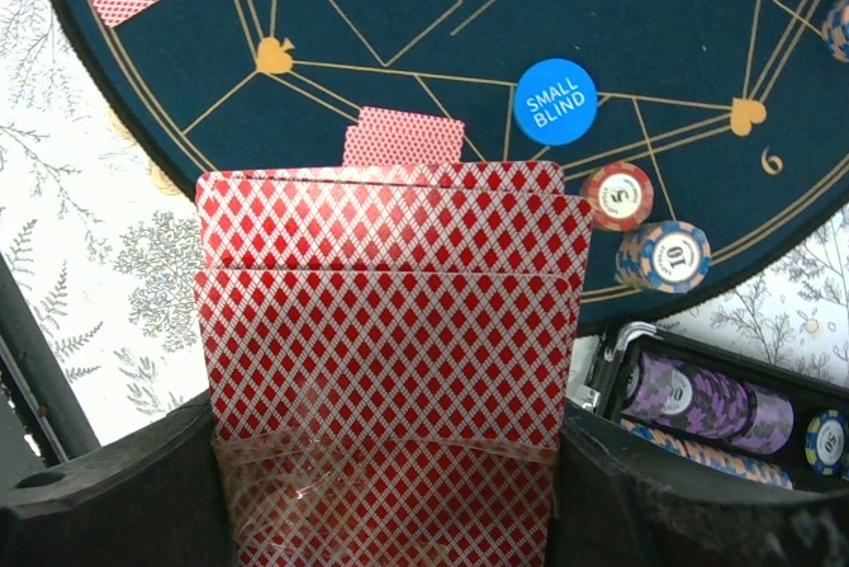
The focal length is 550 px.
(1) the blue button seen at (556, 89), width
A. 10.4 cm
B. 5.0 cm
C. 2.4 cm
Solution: B.
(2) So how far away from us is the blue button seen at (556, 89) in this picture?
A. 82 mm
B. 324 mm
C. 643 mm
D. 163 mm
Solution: B.
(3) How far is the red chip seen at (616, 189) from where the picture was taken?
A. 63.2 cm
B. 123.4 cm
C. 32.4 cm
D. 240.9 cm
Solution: C.
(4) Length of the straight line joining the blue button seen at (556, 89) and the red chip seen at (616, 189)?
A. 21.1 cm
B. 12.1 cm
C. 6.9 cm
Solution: C.
